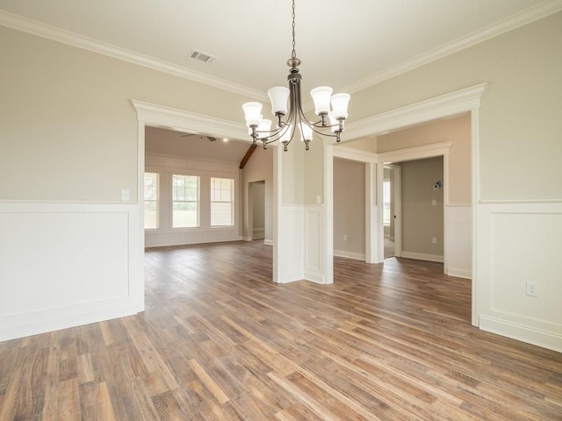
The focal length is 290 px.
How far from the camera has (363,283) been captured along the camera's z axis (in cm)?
439

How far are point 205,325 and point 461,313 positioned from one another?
2.73 meters

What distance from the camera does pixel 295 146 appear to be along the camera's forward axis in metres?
4.75

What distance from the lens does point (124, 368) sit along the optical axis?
207cm

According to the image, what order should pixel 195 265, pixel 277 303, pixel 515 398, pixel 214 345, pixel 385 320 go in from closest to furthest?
1. pixel 515 398
2. pixel 214 345
3. pixel 385 320
4. pixel 277 303
5. pixel 195 265

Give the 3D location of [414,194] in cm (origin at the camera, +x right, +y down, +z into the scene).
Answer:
(318, -39, 682)

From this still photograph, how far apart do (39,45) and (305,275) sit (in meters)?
4.29

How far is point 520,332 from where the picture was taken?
2.52m

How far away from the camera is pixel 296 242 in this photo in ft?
15.3

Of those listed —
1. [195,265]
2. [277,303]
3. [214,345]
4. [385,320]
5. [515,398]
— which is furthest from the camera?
[195,265]

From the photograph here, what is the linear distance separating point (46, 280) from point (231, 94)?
3053 mm

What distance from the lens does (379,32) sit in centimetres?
279

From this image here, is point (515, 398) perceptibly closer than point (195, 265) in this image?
Yes

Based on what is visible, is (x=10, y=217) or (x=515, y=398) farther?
(x=10, y=217)

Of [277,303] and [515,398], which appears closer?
[515,398]

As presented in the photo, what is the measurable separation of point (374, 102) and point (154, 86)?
274cm

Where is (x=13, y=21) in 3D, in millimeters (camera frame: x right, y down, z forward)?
(-2427, -1718, 2592)

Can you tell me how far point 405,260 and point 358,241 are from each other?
1.10m

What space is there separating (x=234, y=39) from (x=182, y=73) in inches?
38.4

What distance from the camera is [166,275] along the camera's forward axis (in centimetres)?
494

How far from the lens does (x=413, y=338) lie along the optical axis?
8.24 ft

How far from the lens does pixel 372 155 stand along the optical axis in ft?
19.9

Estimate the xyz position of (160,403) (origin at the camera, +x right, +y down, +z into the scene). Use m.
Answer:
(-0.72, 1.14, 1.69)
